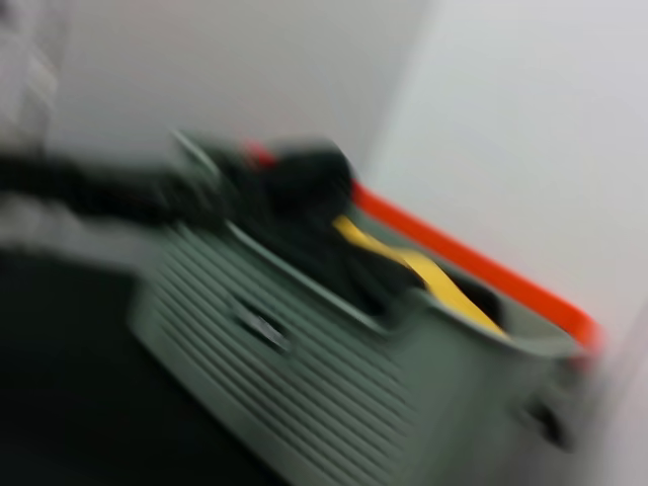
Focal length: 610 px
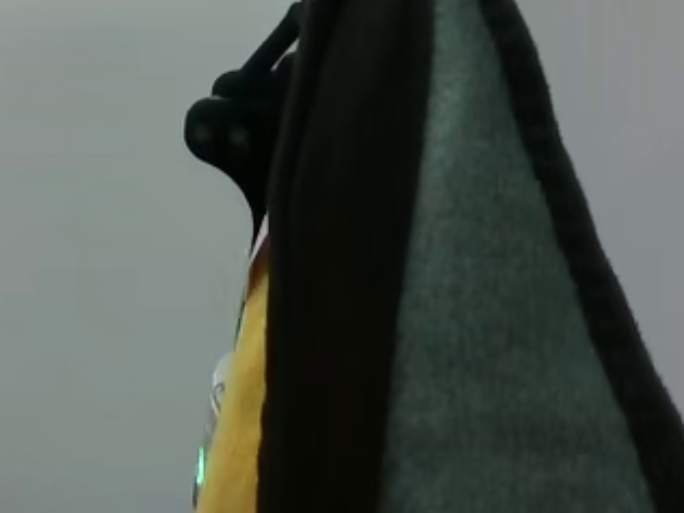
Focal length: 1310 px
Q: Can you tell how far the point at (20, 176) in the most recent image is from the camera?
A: ~75.2 cm
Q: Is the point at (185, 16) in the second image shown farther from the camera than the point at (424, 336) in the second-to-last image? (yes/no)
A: yes
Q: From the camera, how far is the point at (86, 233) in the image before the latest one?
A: ~69.3 cm
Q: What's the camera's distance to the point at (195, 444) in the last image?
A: ~70.2 cm
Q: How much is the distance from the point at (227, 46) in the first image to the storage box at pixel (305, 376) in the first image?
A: ~39.0 cm
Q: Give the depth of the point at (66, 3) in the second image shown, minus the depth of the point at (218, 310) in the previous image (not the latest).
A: 29.1 cm
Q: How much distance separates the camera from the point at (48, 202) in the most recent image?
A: ~74.6 cm
